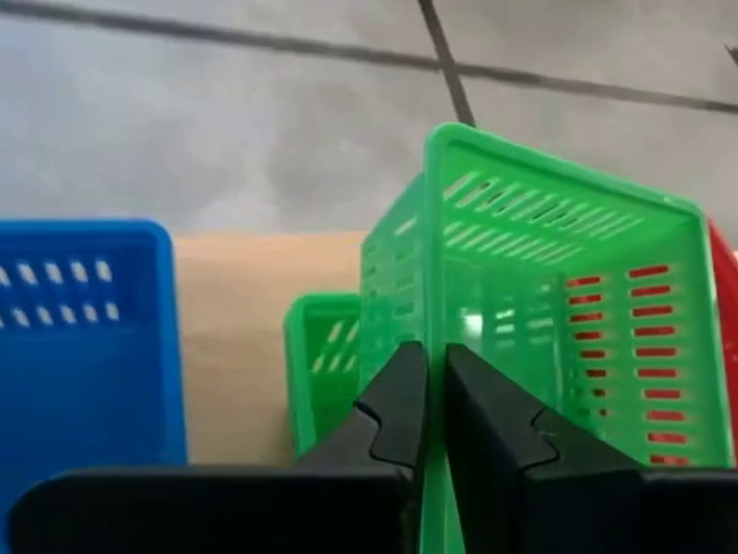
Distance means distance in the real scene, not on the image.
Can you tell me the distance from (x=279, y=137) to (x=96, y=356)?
4.773 feet

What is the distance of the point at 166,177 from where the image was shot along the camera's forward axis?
1383 mm

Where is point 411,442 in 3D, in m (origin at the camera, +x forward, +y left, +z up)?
(0.063, -0.005, -0.021)

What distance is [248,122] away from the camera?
155.4 cm

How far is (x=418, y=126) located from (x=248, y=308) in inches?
65.63

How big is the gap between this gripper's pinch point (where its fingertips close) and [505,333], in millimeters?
74

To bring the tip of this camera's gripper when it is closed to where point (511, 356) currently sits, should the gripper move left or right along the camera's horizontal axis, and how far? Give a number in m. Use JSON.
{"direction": "right", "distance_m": 0.034}

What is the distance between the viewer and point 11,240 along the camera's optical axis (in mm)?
150

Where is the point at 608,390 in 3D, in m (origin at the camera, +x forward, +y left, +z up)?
(0.177, -0.088, -0.041)

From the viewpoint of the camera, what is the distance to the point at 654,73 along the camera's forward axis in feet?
8.039

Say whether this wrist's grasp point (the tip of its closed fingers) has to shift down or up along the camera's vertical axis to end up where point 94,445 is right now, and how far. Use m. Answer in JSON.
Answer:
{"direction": "down", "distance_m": 0.040}

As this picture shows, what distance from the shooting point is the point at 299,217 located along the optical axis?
145.4 cm

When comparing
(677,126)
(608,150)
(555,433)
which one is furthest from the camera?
(677,126)

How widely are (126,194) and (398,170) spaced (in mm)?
815

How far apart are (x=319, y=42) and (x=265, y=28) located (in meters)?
0.191

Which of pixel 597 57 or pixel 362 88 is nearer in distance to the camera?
pixel 362 88

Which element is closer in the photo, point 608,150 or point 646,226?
point 646,226

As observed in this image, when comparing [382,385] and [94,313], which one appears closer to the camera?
[382,385]

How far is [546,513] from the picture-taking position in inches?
2.00

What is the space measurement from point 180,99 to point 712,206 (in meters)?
2.115

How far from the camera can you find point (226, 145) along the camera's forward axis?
4.892ft

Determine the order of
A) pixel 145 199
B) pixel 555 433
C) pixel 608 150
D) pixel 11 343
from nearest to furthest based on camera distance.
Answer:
pixel 555 433 < pixel 11 343 < pixel 145 199 < pixel 608 150

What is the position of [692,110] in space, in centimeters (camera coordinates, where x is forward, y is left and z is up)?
(238.0, -161.4, 83.3)

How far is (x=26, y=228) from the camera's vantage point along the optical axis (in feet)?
0.491

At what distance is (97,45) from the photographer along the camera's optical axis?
1.514 m

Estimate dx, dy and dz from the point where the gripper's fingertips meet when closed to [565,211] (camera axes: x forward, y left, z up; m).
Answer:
(0.047, -0.046, 0.041)

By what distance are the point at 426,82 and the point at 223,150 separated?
0.860 metres
